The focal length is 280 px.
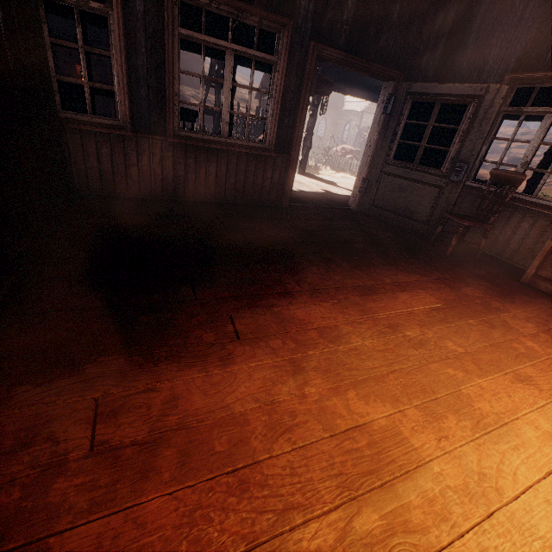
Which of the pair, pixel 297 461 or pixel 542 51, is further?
pixel 542 51

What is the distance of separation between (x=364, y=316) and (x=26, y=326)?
7.34 feet

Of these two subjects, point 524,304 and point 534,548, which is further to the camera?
point 524,304

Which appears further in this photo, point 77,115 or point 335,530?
point 77,115

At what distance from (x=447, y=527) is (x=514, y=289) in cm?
325

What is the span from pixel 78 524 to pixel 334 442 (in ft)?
3.23

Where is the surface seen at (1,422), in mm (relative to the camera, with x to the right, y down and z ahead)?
(-1112, 592, 1117)

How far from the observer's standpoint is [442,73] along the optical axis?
4914 millimetres

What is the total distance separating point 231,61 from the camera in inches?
144

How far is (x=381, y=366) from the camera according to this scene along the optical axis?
1771 millimetres

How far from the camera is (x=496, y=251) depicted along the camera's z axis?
435 centimetres

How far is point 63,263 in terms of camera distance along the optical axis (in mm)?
2189

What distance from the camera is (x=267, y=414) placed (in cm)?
134

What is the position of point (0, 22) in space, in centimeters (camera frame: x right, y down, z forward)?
(-191, -175, 191)

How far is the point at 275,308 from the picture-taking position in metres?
2.13

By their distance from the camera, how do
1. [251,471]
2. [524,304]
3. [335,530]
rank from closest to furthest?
[335,530], [251,471], [524,304]

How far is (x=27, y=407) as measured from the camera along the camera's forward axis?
118cm

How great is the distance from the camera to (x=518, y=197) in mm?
4035

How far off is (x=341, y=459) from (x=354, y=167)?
21.8 m

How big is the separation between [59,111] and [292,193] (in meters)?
3.97

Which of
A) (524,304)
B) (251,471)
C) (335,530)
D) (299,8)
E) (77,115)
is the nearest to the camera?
(335,530)

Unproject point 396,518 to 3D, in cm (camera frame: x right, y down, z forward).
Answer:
(46, 93, 105)

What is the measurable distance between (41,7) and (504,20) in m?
6.06
